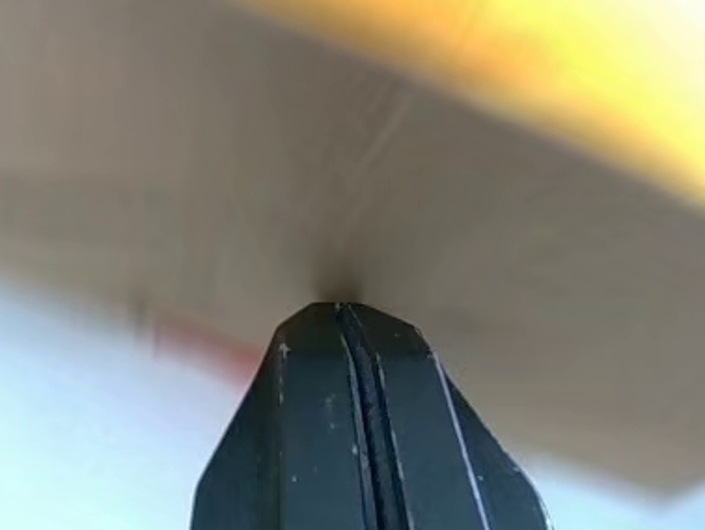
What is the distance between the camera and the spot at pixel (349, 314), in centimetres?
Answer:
approximately 8.3 centimetres
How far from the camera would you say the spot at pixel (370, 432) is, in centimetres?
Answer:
approximately 6.8 centimetres
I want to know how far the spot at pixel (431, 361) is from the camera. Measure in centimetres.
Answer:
approximately 7.6 centimetres
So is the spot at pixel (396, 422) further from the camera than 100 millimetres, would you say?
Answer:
no
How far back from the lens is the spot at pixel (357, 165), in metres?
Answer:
approximately 0.082 metres
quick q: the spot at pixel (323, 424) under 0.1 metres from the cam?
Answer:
yes
